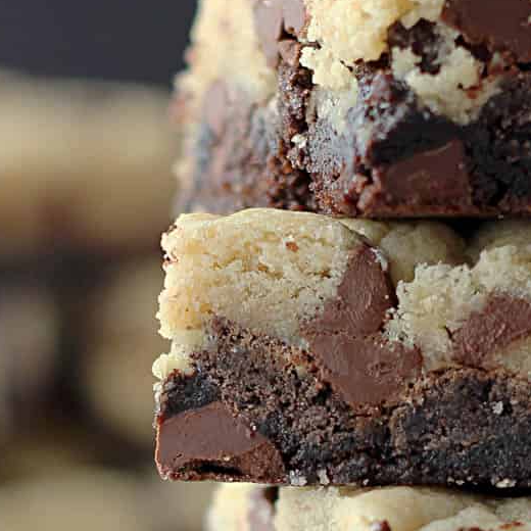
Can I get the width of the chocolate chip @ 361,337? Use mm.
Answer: about 9mm
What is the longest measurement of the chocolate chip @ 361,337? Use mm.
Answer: about 14mm
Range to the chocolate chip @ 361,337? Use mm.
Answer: about 304mm
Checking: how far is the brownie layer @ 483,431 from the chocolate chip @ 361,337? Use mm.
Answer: about 14mm
